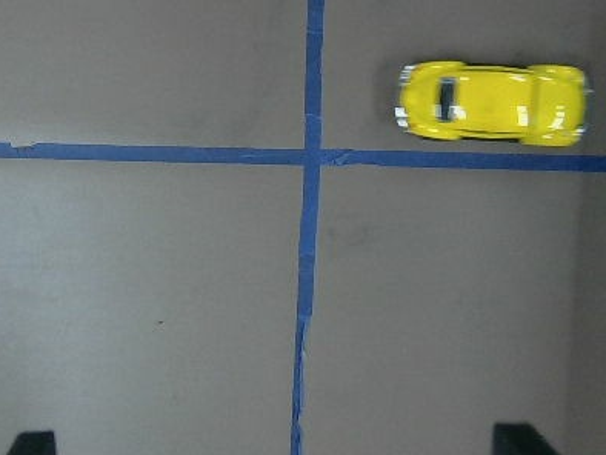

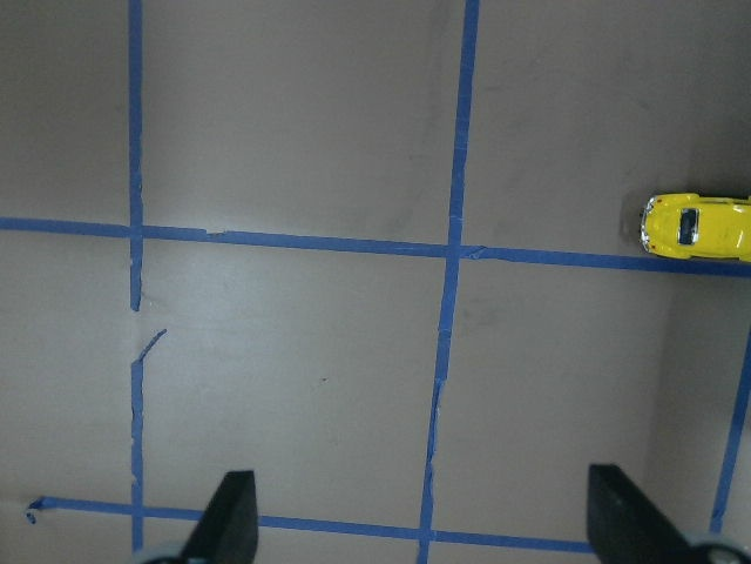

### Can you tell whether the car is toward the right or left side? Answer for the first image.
right

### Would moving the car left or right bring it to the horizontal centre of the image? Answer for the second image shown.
left

